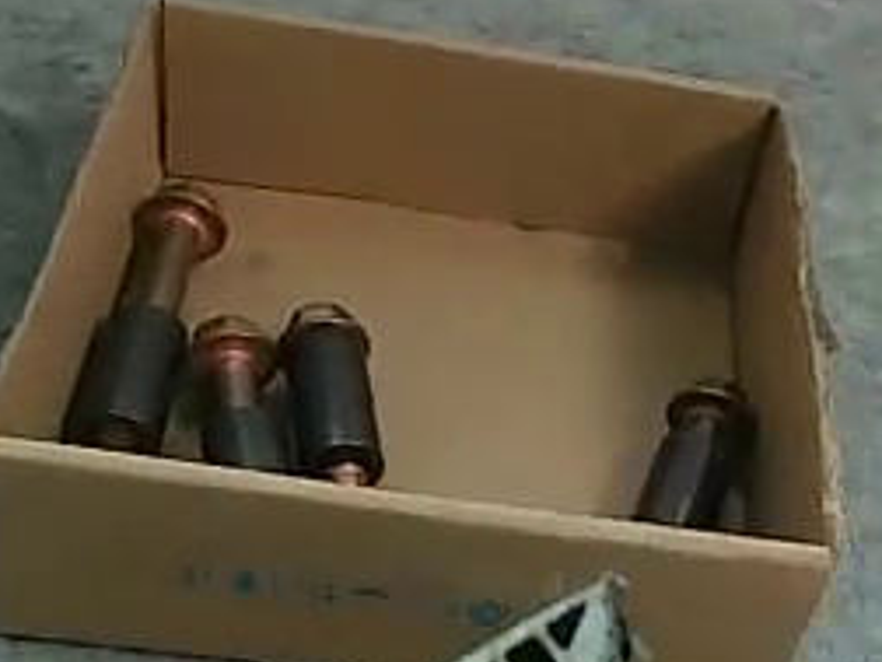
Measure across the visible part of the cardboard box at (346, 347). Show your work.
Physical span ≈ 15.5 cm
Endpoints: (24, 308), (823, 406)
Span in pixels = sqrt((823 - 24)^2 + (406 - 308)^2) = 805 px
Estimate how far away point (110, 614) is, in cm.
29.2
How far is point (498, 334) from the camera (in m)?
0.383
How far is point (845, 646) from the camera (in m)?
0.337
